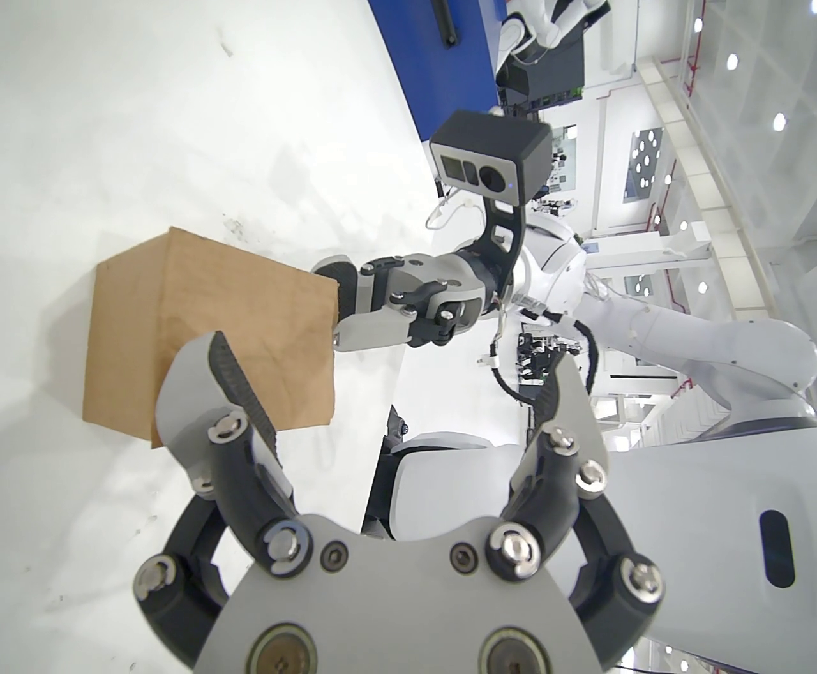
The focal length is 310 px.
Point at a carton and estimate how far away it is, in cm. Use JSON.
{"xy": [210, 313], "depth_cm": 12.0}
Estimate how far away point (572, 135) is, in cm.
614.4
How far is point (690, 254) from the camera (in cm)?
542.1
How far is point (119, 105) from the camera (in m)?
0.149
